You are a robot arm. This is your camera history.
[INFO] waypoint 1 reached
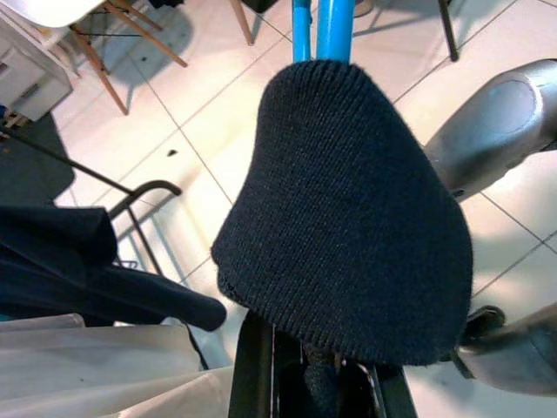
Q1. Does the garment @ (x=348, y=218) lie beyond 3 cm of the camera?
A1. yes

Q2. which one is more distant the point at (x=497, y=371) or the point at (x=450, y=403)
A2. the point at (x=450, y=403)

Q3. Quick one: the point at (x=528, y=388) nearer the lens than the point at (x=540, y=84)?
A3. no

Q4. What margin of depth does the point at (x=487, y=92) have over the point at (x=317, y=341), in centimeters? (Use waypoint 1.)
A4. about 29.4 cm

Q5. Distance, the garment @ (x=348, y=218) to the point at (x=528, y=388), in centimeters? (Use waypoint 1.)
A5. about 49.2 cm

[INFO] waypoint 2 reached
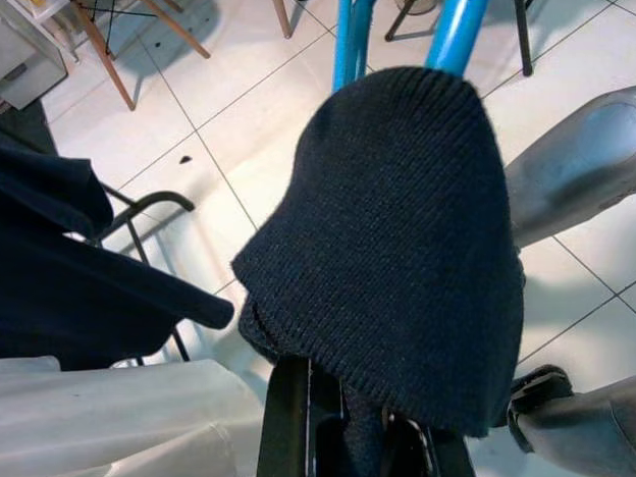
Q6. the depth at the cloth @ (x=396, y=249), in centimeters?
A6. about 6.8 cm

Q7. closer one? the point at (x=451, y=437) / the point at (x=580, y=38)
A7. the point at (x=451, y=437)

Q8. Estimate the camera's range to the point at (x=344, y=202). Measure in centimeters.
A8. about 7.3 cm

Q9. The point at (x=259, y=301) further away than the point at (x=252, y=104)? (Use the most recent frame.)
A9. no

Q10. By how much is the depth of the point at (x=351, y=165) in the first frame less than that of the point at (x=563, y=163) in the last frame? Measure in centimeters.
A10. 28.1 cm

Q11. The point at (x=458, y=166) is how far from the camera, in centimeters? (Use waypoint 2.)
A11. about 6.9 cm

